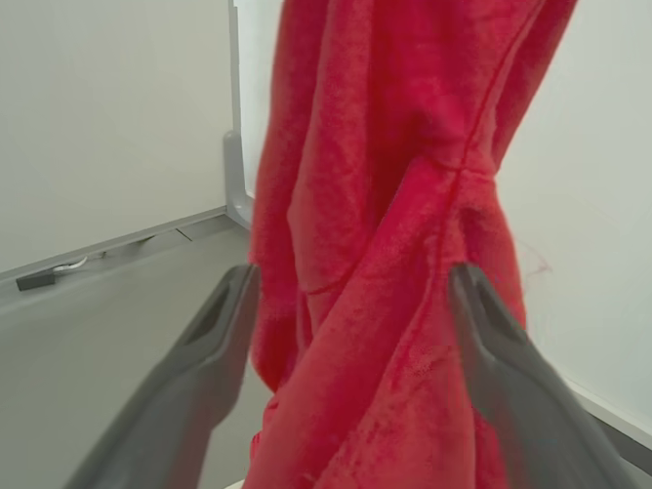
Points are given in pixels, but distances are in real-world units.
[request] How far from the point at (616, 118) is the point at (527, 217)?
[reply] 0.170 metres
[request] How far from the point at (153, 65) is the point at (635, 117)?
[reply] 0.680 metres
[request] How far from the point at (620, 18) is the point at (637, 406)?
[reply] 0.486 metres
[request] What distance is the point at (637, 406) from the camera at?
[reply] 0.586 metres
